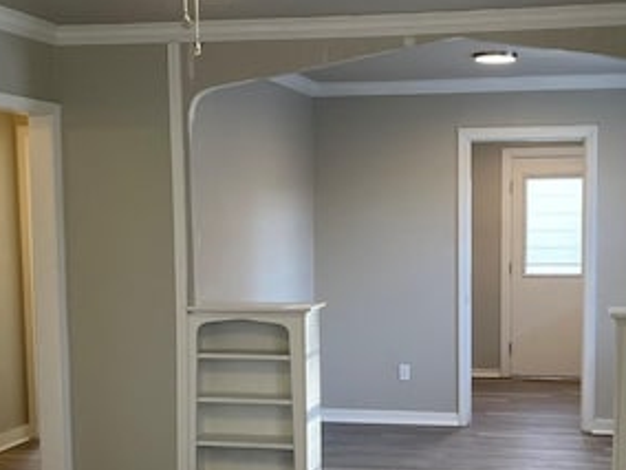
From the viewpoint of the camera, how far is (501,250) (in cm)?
859

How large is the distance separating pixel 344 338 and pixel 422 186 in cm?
125

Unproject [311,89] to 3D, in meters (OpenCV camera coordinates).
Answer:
(0.00, -1.03, 6.95)

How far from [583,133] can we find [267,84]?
2.17 m

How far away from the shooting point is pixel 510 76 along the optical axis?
644 cm

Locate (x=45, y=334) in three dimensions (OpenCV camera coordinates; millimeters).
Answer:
(-1361, 513, 4977)

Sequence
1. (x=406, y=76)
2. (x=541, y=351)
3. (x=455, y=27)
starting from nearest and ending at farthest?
(x=455, y=27) → (x=406, y=76) → (x=541, y=351)

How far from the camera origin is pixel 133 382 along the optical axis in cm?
495

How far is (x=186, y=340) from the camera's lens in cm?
488

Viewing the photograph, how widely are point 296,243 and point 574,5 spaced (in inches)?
119

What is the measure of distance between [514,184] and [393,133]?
2049 millimetres

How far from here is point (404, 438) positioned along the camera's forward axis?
643cm

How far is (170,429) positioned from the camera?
16.1 feet

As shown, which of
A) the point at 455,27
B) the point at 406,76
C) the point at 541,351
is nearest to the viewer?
the point at 455,27

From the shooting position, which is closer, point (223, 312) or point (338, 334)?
point (223, 312)

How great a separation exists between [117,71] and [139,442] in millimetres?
1876

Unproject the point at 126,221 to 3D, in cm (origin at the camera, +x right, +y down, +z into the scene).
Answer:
(-93, -6, 494)

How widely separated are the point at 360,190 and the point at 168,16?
273 cm

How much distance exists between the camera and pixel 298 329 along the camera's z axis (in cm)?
476

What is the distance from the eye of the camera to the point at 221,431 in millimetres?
4959

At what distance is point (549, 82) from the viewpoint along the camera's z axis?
655cm

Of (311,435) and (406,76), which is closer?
(311,435)
